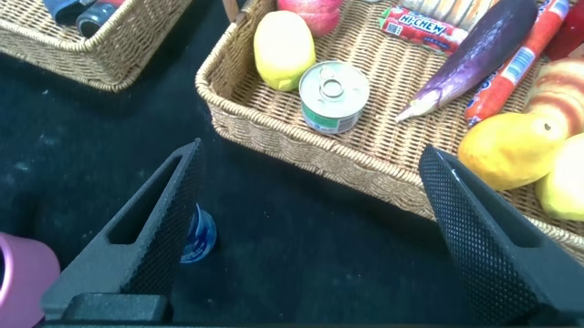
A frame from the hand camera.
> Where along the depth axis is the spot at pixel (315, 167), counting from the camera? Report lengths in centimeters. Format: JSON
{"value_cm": 28.9}
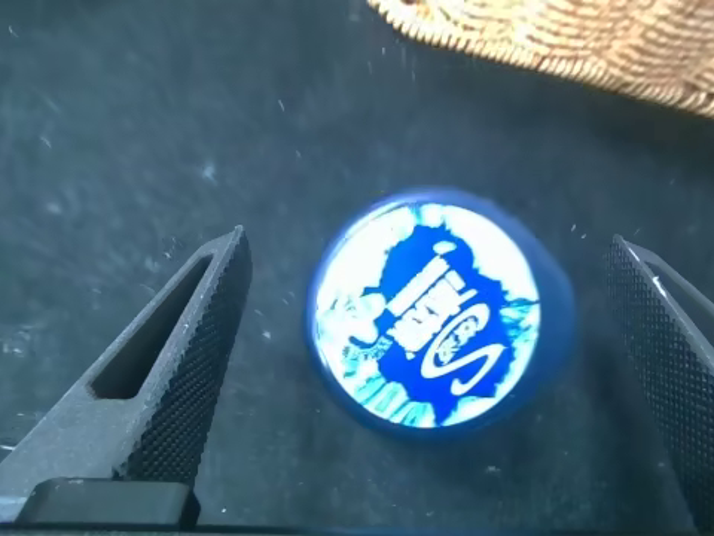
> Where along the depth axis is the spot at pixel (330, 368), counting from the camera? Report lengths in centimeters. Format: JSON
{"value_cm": 8.6}
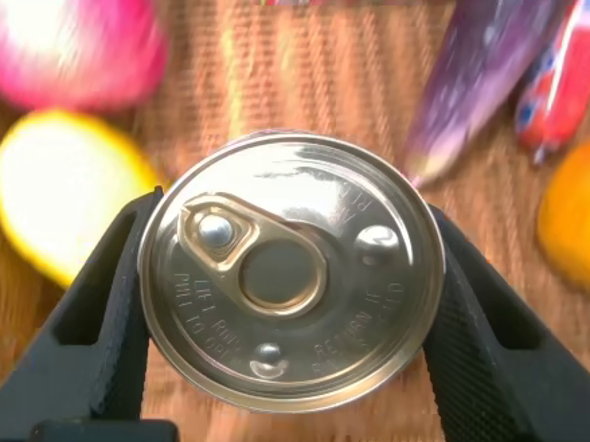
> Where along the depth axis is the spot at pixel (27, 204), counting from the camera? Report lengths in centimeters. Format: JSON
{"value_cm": 14.9}
